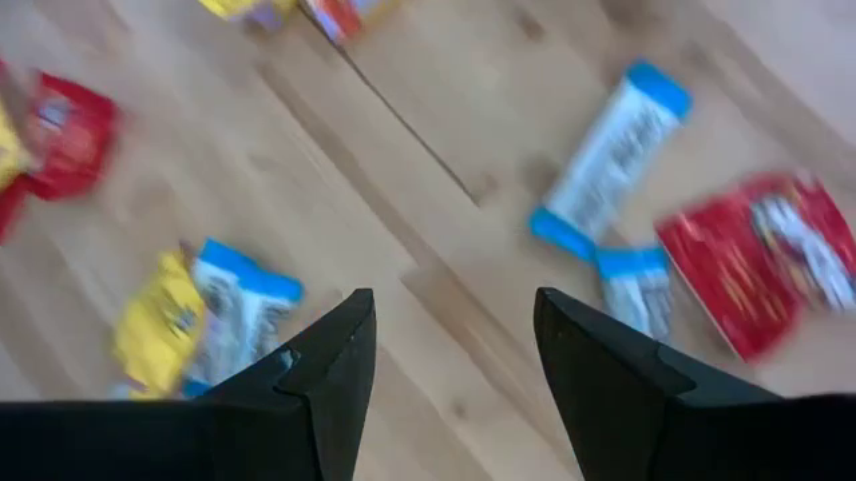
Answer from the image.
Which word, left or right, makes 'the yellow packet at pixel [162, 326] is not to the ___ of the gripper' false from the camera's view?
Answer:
left
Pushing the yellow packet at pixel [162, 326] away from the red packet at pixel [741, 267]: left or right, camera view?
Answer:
left
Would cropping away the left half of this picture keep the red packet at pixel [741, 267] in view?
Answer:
yes
